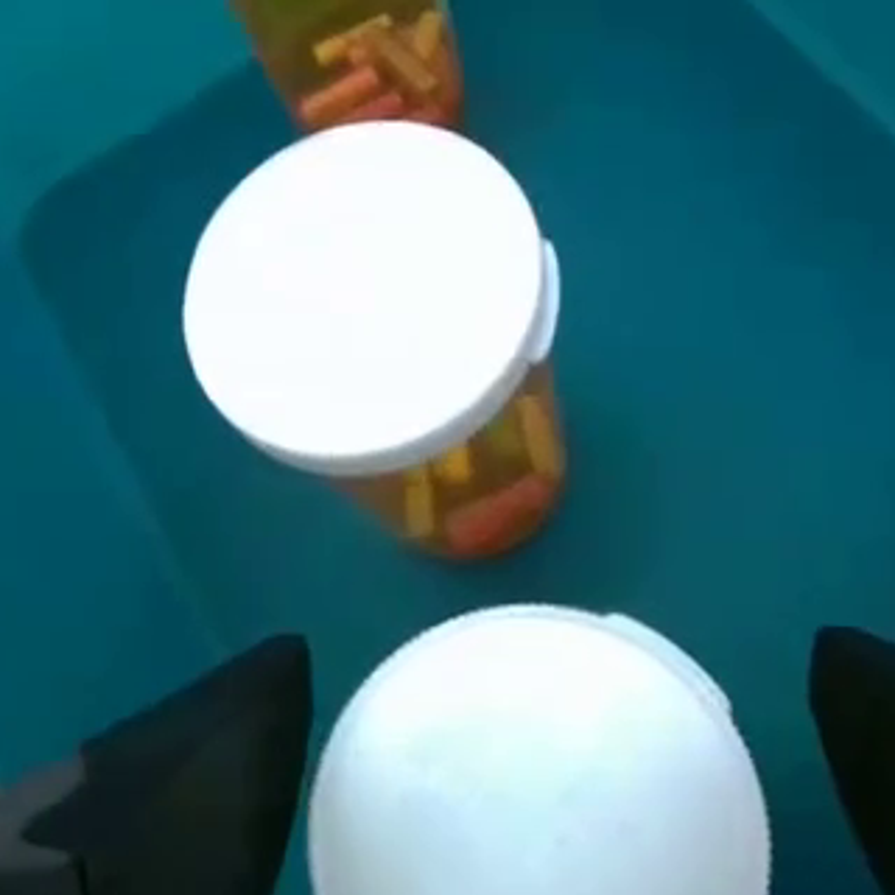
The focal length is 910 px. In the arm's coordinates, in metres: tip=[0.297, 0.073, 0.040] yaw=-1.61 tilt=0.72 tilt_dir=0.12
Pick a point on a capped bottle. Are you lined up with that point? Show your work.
Capped bottle: pixel (532, 812)
Where the gripper would land, going straight down: (556, 670)
Error right in the image: about -0.001 m
Error up in the image: about -0.017 m
Image right, in the arm's axes = (cos(yaw), sin(yaw)) = (cos(-1.61), sin(-1.61)) = (-0.039, -0.999)
Image up, in the arm's axes = (-sin(yaw), cos(yaw)) = (0.999, -0.039)
Move = error right * image right + error up * image up = -0.001 * (-0.039, -0.999) + (-0.017) * (0.999, -0.039) = (-0.017, 0.002) m
New position = tip + move = (0.297, 0.073) + (-0.017, 0.002) = (0.280, 0.075) m
Distance to move = sqrt((-0.017)^2 + 0.002^2) = 0.017 m
Lined up (within 0.02 m)? 0.017 < 0.02, so yes
